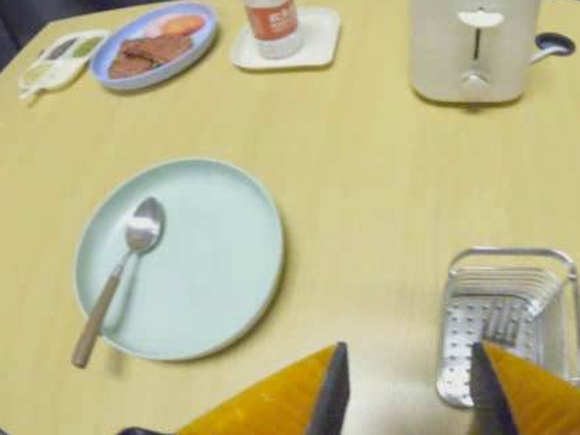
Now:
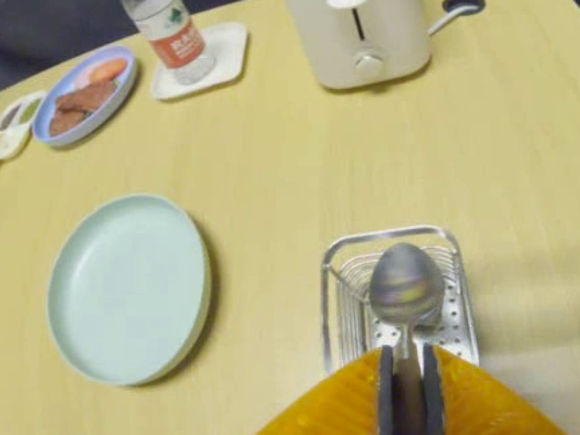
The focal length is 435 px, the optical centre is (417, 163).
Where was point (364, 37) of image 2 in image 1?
[477, 57]
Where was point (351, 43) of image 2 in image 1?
[463, 60]
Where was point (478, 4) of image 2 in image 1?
[568, 47]
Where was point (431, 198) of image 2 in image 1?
[513, 225]
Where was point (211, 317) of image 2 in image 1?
[274, 302]
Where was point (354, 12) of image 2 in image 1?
[478, 32]
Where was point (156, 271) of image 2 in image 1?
[214, 245]
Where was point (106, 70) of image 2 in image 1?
[181, 25]
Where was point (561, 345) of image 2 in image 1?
out of view
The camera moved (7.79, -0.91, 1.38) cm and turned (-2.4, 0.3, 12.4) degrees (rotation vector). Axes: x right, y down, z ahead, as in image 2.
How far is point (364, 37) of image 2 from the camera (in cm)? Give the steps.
In image 1: (477, 57)
Lens distortion: too large to triangulate
Depth ≈ 37.2 cm
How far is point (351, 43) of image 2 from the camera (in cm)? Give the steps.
In image 1: (463, 60)
Lens distortion: too large to triangulate
Depth ≈ 37.7 cm
